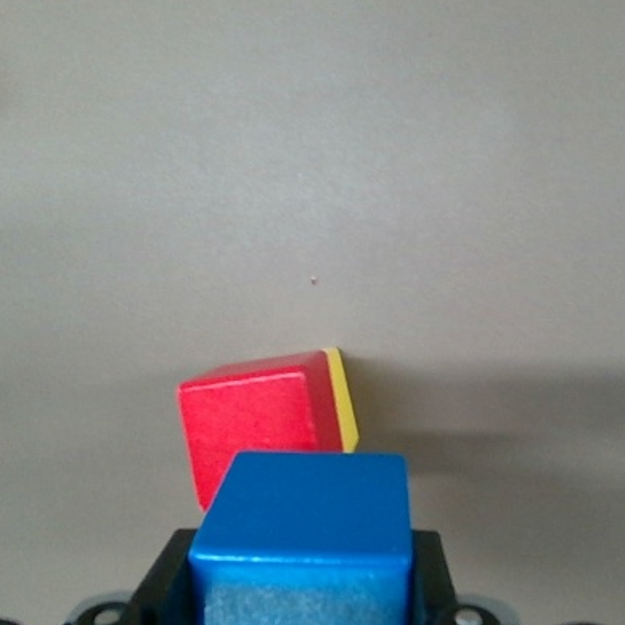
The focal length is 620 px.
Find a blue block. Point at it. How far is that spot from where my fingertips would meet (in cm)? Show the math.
Where the fingertips would meet: pixel (310, 566), depth ~ 16.4 cm
Blue block: pixel (302, 545), depth ~ 13.1 cm
Forward = object depth - fingertip depth = 13.1 - 16.4 = -3.3 cm
Right of the fingertips ~ 0.1 cm
Down from the fingertips ~ -1.6 cm
Distance = sqrt(forward**2 + right**2 + down**2) = sqrt((-3.3)**2 + 0.1**2 + (-1.6)**2) = 3.7 cm
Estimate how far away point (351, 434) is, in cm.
29.9
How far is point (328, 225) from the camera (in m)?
0.307
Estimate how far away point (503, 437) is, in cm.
30.8
